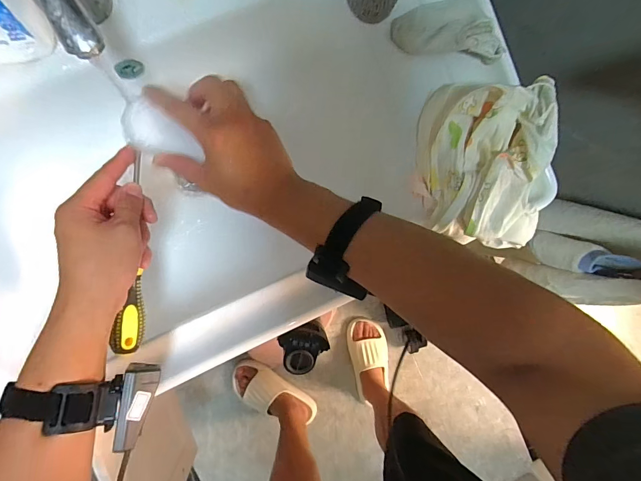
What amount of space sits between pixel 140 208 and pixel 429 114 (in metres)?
0.335

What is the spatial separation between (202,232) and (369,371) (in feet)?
2.675

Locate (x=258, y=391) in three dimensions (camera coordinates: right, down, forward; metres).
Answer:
(-0.189, 0.463, 1.124)

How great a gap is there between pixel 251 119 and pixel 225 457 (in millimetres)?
1172

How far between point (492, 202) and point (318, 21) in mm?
293

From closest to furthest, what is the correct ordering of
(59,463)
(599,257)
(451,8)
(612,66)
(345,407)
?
(59,463)
(451,8)
(612,66)
(599,257)
(345,407)

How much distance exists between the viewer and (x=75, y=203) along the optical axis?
335 millimetres

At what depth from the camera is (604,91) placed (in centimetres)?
47.4

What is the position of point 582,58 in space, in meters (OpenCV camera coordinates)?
(0.368, -0.255, 0.489)

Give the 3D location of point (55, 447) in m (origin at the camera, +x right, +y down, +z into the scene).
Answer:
(-0.198, 0.155, 0.282)

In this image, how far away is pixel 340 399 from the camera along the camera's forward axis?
120.0cm

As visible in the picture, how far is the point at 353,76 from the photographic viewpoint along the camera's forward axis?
44.5 centimetres

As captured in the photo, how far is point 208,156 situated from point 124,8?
0.208 metres

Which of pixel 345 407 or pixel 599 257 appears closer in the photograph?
pixel 599 257

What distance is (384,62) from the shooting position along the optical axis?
43.0 cm

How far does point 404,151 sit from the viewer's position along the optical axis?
0.443m

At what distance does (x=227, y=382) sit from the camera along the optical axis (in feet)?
3.746

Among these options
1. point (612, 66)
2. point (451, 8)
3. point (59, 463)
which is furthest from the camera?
point (612, 66)

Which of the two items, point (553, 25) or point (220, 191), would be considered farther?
point (553, 25)

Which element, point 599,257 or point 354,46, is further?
point 599,257

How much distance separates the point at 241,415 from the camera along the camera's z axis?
3.780 feet

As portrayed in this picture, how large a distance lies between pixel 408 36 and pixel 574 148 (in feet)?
1.057

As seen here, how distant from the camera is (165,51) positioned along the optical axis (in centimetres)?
42.4
